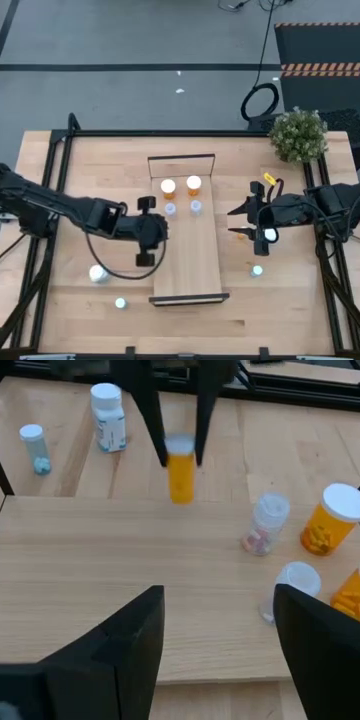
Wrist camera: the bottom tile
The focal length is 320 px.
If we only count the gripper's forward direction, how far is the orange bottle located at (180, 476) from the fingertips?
7.1 inches more.
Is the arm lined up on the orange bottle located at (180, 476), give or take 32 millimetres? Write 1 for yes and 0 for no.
1
